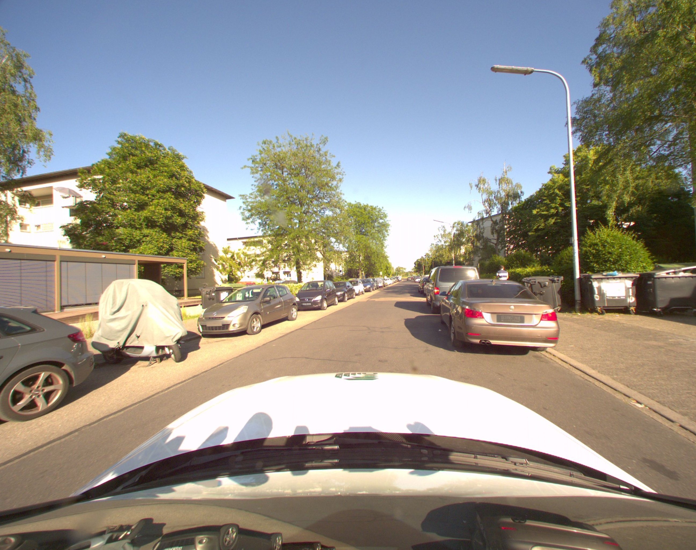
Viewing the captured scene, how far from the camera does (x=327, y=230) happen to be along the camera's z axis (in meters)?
28.9

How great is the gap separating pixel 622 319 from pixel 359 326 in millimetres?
7492

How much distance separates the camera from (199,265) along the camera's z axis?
74.1 feet

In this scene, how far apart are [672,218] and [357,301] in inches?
1733

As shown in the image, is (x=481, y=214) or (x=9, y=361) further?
(x=481, y=214)

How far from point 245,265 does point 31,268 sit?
20387mm

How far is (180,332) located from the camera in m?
5.17

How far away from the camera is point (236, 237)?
218 ft

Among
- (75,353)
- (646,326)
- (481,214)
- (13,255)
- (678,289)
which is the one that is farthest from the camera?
(481,214)

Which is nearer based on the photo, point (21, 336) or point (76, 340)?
point (21, 336)

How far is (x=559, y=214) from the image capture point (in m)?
37.6

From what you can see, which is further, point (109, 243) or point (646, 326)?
point (109, 243)

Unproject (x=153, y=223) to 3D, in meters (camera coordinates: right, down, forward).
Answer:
(-15.01, -3.72, 19.63)

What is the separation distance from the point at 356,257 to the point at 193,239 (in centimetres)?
5410

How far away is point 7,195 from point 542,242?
53.1m

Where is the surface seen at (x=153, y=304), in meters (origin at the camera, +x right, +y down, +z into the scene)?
(-3.89, 0.61, 5.10)

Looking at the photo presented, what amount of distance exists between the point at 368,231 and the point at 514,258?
5041 centimetres

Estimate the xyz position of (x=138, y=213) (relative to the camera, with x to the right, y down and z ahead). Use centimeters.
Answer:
(-1634, -449, 1985)

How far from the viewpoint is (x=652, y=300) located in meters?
7.77

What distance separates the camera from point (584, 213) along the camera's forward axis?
113 ft

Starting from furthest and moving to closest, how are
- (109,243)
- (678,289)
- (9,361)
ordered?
(109,243)
(678,289)
(9,361)

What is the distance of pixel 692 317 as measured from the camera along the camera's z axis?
7.35 meters

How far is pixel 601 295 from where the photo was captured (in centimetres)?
832
